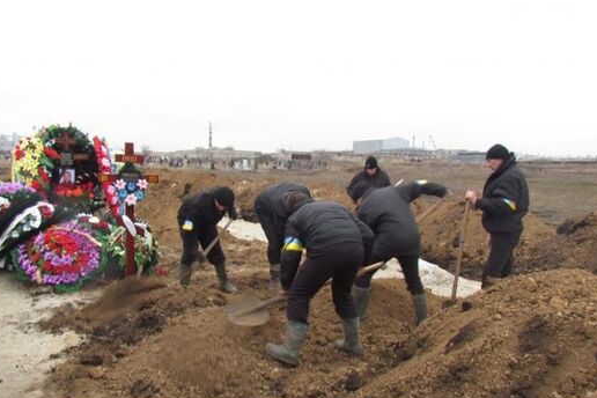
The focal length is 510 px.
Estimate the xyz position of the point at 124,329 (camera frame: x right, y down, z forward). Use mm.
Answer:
(-1697, 1269, 4828)

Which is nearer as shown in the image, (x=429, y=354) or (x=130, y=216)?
(x=429, y=354)

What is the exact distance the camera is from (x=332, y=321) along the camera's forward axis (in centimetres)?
515

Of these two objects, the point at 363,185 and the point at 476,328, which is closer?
the point at 476,328

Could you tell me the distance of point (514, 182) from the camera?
5.27 m

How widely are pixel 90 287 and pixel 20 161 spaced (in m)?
3.22

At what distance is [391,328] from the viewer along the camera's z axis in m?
5.24

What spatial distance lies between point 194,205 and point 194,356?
2.47 meters

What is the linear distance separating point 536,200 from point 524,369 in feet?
61.1

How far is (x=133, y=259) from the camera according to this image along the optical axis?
21.5 ft

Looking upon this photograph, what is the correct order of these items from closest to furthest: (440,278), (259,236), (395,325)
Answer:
(395,325) < (440,278) < (259,236)

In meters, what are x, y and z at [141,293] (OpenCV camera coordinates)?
(-1.81, 1.09, 5.72)

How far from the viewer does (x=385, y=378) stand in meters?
3.57

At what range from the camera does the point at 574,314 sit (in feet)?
11.1

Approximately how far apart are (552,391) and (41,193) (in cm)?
756

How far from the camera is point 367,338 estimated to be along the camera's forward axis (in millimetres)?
4894

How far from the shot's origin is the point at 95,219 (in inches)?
276

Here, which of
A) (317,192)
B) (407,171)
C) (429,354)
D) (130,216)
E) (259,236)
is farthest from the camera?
(407,171)

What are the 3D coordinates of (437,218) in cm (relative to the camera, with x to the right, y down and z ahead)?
(321, 45, 1183)

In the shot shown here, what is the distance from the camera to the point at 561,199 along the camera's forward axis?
20209 millimetres

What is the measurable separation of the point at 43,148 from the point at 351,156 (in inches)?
2731

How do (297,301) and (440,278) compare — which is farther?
(440,278)

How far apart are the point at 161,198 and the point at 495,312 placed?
39.8 ft
